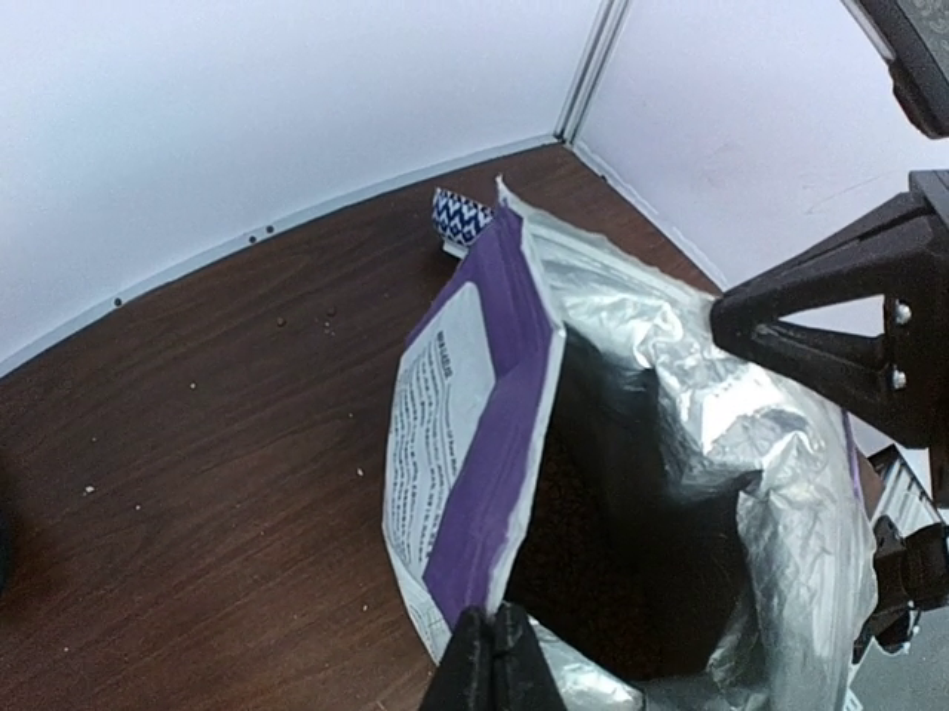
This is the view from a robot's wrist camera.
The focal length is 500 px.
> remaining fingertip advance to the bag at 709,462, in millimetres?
Roughly 71mm.
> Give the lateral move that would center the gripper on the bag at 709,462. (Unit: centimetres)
Right by 7.5cm.
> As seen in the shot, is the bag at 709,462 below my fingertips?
No.
